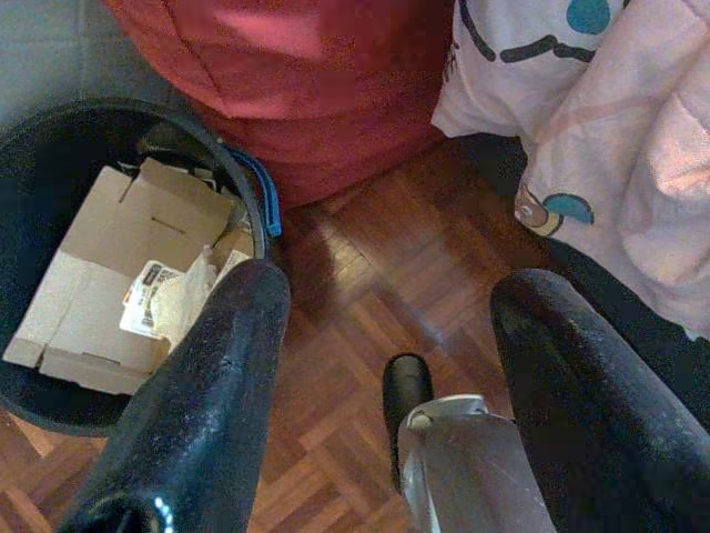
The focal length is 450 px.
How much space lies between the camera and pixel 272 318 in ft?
0.28

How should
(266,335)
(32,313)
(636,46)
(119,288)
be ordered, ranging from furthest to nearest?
1. (119,288)
2. (32,313)
3. (636,46)
4. (266,335)

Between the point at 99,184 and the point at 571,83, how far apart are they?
1.431 feet

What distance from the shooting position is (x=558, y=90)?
0.33 meters

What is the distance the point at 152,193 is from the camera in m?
0.47

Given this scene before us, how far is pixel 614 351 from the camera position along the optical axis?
68 millimetres

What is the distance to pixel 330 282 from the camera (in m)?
0.66

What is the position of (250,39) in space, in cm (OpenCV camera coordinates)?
(-7.5, -16.2, 31.6)

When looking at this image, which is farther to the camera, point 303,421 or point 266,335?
point 303,421

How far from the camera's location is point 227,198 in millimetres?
514

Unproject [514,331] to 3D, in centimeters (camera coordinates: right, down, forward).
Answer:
(3.3, 1.3, 9.3)

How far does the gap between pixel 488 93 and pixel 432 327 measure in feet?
1.17

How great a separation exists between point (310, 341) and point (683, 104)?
0.52 meters

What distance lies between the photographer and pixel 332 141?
48.7 cm

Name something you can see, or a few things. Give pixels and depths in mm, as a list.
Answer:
- floor (366, 278): 655 mm
- black bin (33, 154): 420 mm

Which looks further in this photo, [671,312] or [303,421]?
[303,421]

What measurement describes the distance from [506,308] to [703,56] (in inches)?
9.33

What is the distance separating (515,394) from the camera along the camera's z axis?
9.3 centimetres
